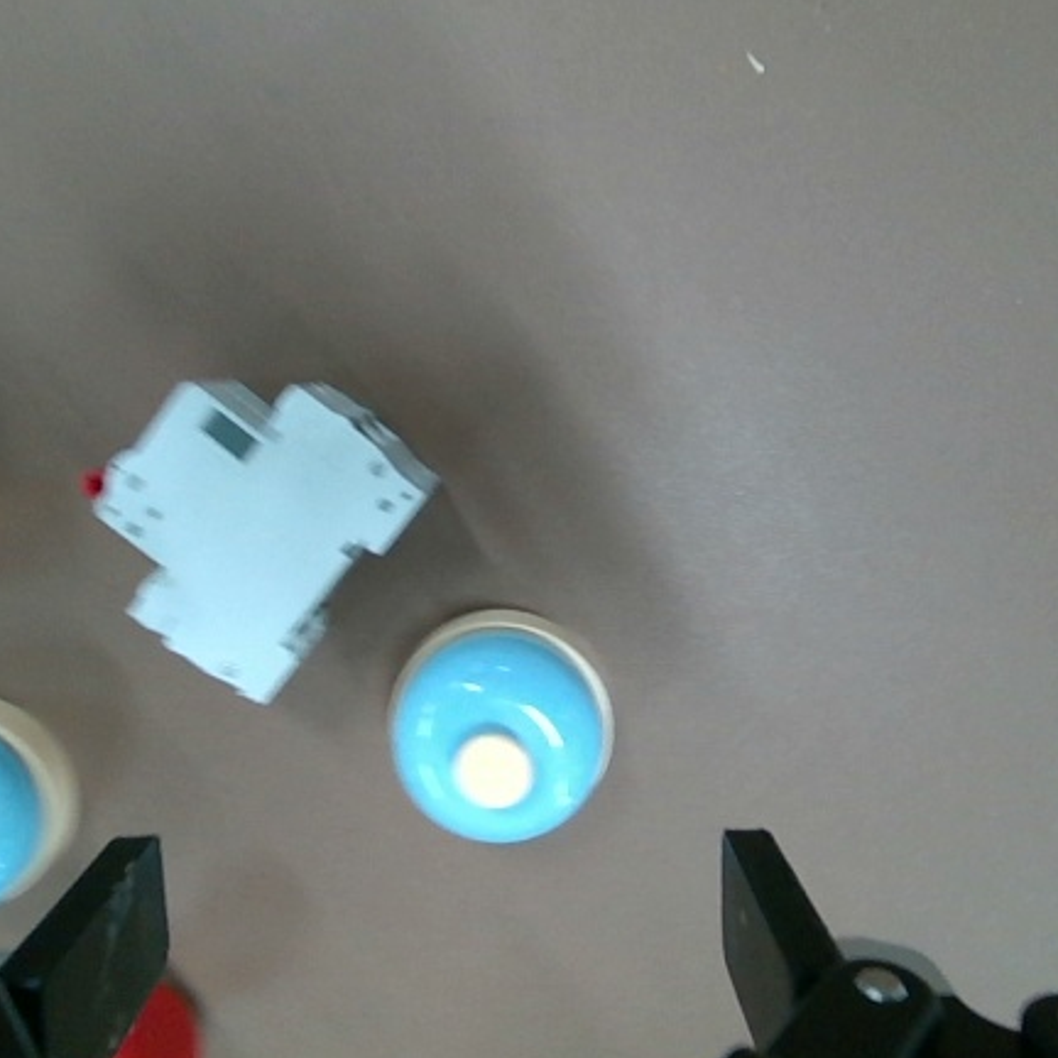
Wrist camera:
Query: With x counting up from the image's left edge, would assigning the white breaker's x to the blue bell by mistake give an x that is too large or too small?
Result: too small
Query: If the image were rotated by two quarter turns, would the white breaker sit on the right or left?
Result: right
